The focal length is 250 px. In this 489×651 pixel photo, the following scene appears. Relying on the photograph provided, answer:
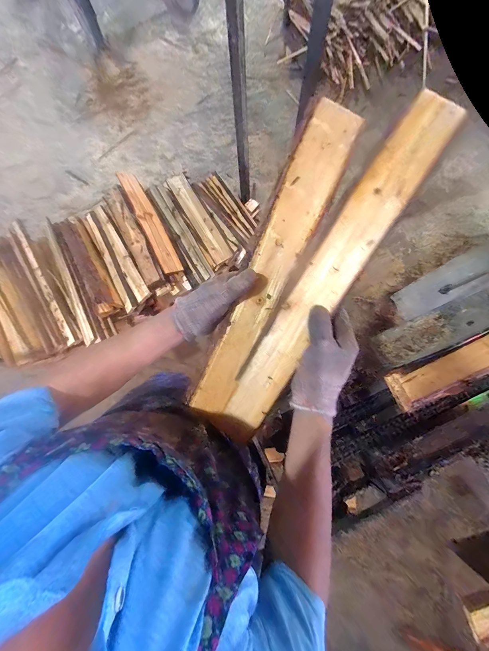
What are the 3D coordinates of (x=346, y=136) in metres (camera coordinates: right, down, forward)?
(0.140, -0.259, 0.340)

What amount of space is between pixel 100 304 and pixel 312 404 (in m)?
0.918

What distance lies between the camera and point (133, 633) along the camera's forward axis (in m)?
0.153

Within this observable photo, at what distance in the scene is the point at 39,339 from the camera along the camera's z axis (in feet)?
3.395

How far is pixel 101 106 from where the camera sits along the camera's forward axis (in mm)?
1851

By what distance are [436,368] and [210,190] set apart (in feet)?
3.836

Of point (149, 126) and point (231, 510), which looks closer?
point (231, 510)

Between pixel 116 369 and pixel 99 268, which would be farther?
pixel 99 268

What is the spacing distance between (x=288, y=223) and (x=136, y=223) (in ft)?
2.803

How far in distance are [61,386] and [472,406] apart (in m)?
0.800

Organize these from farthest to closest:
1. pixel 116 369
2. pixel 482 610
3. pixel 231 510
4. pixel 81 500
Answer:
pixel 482 610 → pixel 116 369 → pixel 231 510 → pixel 81 500

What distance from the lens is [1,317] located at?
1.031 meters

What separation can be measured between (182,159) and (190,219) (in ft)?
3.392

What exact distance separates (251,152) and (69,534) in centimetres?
207.7

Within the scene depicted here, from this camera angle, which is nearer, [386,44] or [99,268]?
[99,268]

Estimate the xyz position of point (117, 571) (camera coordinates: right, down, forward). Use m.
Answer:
(-0.085, 0.164, 0.166)

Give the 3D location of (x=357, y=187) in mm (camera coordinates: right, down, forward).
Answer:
(134, -165, 297)

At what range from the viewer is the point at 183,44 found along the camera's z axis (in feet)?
6.407

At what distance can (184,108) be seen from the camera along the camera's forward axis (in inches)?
70.39

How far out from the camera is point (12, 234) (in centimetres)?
108.2

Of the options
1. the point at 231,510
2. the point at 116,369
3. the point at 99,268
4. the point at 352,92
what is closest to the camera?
the point at 231,510

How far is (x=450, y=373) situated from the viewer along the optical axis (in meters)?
0.490

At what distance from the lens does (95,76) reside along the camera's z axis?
1869 millimetres
